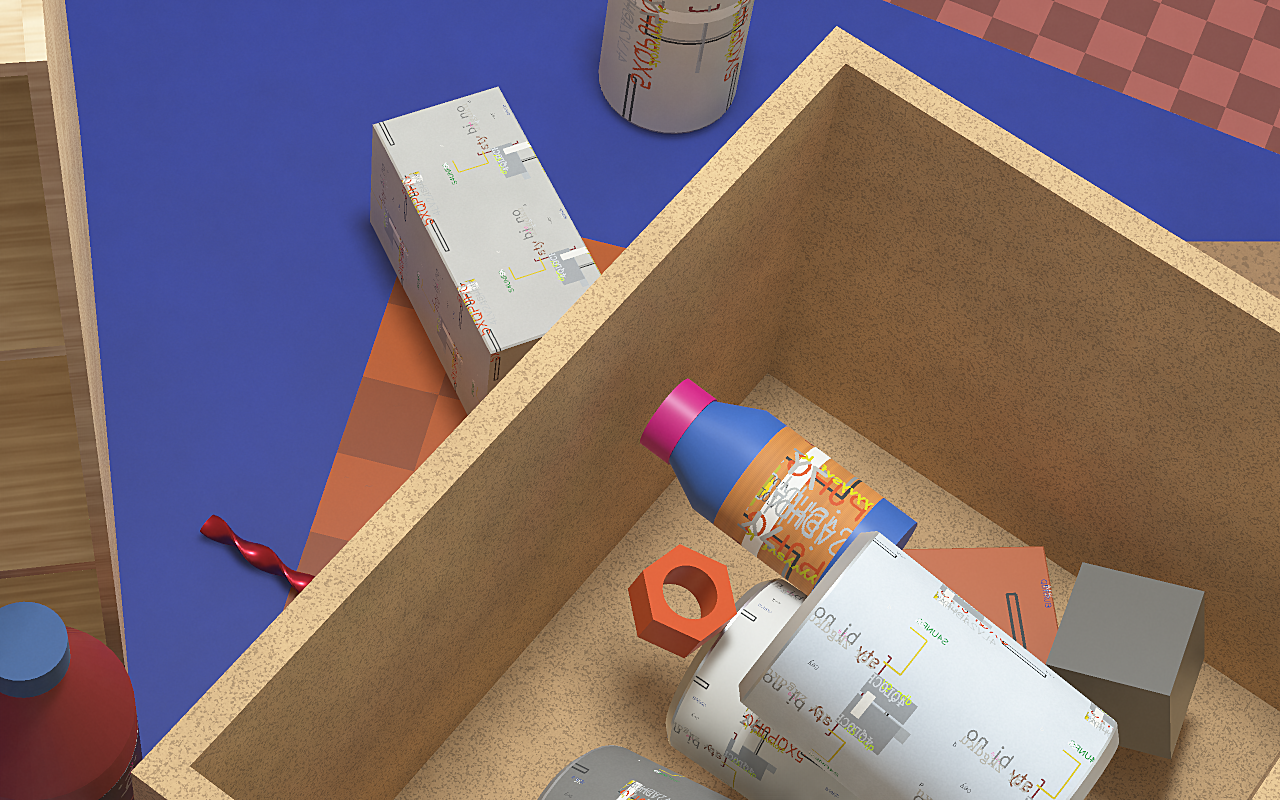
how far the bottle @ x=767, y=485 from the box @ x=475, y=236
No need to be exact. -> 24 centimeters
How far is the box @ x=475, y=236 beyond the bottle @ x=767, y=485 as seen from the camera? No need to be exact. -> 18 centimeters
How far back from the lens is the block @ x=1132, y=652? No need to be exact. -> 108 centimeters
Let me know the depth of the can @ x=922, y=692. No need to be exact. -> 89 centimeters
The spot at pixel x=343, y=140 nearer to the lens than the spot at pixel x=1139, y=238? Reply YES or NO. -> NO
